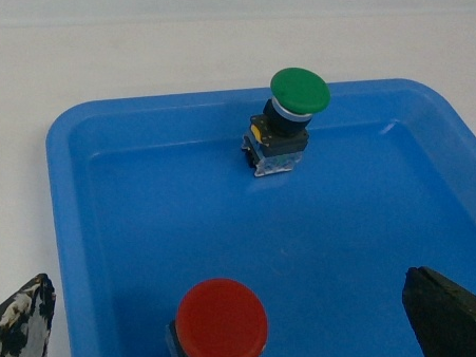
Someone meant to say 'the right one' of the green button @ [300, 91] and the red button @ [220, 325], as the camera sees them, but said 'the left one' by mistake. Which did they intend, the green button @ [300, 91] or the red button @ [220, 325]?
the green button

Which is safer from a crop that removes the top part of the photo, the green button @ [300, 91] or the red button @ [220, 325]?
the red button

If a scanner moves across this frame right to left, which of the red button @ [220, 325] or the green button @ [300, 91] gets scanned earlier?
the green button

Scanning the photo bottom row first and moving up, which gets encountered earlier, the green button @ [300, 91] or the red button @ [220, 325]?
the red button

